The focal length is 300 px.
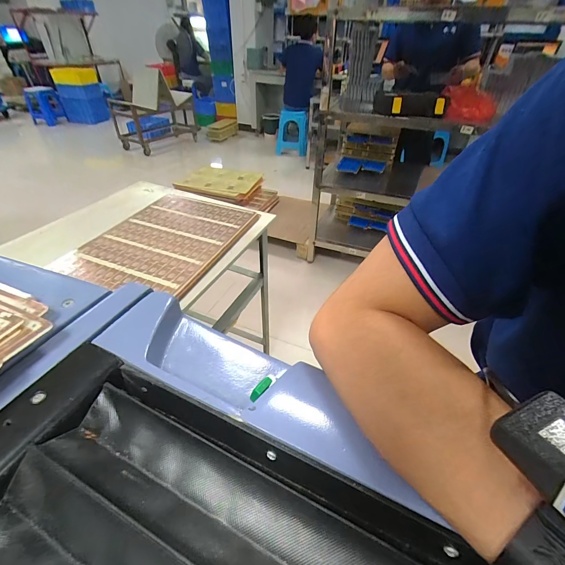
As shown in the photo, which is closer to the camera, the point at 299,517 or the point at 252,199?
the point at 299,517

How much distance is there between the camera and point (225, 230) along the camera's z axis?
753 millimetres

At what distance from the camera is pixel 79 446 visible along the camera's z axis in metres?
0.198

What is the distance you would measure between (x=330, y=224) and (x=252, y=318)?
0.877 m

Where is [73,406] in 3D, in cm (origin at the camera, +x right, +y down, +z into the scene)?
(-14.8, 8.7, 21.0)

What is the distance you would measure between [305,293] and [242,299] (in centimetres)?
98.4

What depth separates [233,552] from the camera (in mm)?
161

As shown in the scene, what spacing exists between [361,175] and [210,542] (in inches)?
66.27

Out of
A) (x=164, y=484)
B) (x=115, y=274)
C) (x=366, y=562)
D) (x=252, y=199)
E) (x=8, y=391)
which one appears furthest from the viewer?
(x=252, y=199)

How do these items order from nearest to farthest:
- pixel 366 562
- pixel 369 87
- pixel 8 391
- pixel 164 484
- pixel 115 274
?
1. pixel 366 562
2. pixel 164 484
3. pixel 8 391
4. pixel 115 274
5. pixel 369 87

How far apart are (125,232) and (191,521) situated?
702mm

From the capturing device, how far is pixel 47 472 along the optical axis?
177 mm

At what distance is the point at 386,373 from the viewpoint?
17.9 centimetres

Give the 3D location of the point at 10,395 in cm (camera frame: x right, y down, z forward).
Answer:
(-19.2, 8.0, 21.0)

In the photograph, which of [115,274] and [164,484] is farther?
[115,274]

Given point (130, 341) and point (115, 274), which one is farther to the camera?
point (115, 274)

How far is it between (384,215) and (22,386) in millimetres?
1799

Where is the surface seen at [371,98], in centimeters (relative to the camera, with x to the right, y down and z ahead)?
(47.9, -98.8, 159.8)

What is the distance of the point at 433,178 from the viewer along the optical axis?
5.883 feet

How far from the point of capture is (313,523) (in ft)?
0.554

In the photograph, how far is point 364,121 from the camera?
4.566 ft

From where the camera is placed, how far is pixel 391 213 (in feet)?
5.870

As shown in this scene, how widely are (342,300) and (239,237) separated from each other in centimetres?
56.5
